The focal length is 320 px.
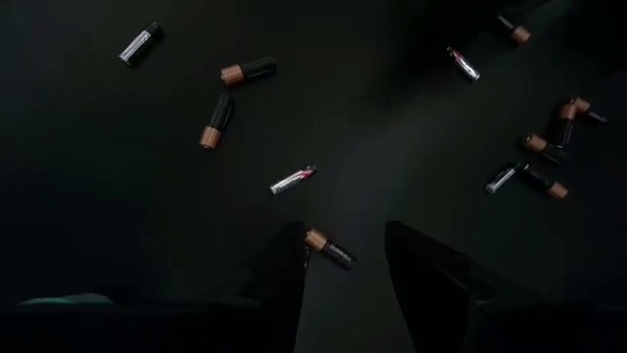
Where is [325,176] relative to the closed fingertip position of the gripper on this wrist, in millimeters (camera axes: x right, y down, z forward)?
(-1, -21, 181)

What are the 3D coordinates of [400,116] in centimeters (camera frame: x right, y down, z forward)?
(8.3, -6.2, 31.1)

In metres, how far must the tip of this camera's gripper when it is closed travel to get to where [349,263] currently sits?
0.174

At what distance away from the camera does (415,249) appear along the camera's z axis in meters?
0.081

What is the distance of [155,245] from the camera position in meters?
0.260

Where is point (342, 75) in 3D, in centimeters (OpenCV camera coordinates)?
(2.6, -9.9, 30.6)

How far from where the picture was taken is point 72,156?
0.258 metres

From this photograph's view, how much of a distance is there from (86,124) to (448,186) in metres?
0.329

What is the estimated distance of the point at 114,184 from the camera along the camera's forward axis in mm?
260

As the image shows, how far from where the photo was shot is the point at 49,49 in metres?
0.265

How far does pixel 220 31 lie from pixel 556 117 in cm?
36.1

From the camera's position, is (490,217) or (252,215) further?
(490,217)

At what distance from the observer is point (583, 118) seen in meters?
0.347

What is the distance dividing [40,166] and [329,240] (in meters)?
0.244

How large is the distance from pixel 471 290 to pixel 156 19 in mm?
328

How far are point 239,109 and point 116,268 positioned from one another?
0.166 m

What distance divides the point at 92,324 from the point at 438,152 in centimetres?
31.7

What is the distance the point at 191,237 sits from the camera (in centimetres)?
26.5

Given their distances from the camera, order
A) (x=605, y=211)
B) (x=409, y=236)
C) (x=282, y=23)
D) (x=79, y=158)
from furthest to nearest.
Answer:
(x=605, y=211), (x=282, y=23), (x=79, y=158), (x=409, y=236)

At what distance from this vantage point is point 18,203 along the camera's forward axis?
0.810 feet

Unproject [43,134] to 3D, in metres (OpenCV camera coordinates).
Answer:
(-0.222, -0.036, 0.256)

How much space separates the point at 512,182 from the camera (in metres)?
0.323

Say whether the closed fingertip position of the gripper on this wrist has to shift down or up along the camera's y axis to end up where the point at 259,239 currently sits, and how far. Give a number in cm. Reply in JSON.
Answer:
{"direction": "down", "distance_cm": 3.3}

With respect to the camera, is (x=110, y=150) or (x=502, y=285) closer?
(x=502, y=285)

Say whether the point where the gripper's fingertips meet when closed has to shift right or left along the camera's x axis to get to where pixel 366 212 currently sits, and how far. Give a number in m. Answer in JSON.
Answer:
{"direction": "right", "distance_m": 0.037}

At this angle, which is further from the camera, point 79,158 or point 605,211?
point 605,211

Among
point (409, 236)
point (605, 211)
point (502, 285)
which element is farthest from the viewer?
point (605, 211)
